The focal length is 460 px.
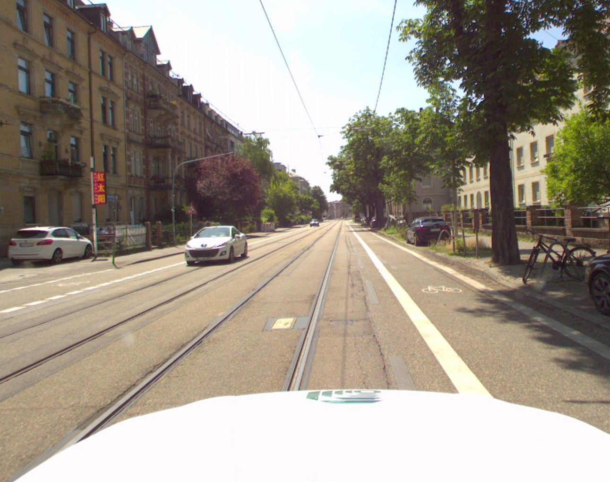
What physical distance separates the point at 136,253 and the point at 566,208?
19.0 meters

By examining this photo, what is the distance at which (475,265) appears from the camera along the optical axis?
38.1ft

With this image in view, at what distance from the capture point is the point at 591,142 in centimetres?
1831

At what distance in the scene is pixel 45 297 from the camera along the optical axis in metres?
10.1

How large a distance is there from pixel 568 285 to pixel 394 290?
3.30m

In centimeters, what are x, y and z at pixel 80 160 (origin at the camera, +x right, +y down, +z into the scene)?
(-1388, -498, 2943)

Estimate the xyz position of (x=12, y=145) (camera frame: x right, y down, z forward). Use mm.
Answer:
(-15598, -5090, 25576)

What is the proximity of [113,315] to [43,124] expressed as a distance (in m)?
25.1

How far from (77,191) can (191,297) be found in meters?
26.5

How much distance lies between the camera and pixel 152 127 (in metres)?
43.7

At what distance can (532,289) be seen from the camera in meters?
8.27

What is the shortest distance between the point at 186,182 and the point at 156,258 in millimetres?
27937

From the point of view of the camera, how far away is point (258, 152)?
215 feet

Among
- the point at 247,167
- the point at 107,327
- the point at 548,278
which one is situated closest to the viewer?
the point at 107,327

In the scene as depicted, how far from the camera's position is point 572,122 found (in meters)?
18.2

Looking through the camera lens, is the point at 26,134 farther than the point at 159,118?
No

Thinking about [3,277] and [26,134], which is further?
[26,134]

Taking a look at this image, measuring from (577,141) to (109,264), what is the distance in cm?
1971

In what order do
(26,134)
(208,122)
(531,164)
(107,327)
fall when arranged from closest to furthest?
(107,327)
(26,134)
(531,164)
(208,122)

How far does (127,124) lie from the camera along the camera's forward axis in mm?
38684

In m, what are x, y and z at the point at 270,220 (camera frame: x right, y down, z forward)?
(-4.74, -2.95, 66.74)

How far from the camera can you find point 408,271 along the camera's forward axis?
1169 cm

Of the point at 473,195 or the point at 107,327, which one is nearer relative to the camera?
the point at 107,327
